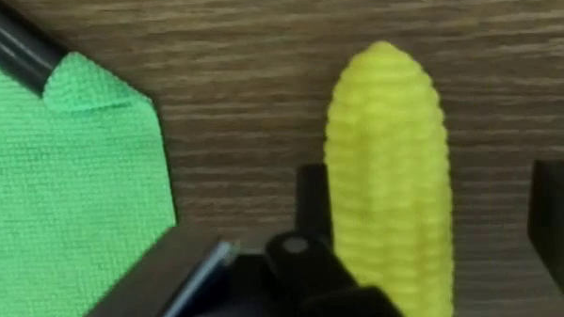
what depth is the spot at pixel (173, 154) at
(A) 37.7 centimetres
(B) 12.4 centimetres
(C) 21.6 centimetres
C
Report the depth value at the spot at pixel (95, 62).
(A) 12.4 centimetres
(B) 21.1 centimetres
B
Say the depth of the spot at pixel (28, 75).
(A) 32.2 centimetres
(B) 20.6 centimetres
B
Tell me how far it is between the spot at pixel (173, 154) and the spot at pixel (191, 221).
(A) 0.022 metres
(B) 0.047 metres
A
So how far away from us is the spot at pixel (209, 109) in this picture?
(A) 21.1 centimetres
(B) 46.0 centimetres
A
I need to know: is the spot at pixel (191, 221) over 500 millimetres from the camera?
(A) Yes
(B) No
B
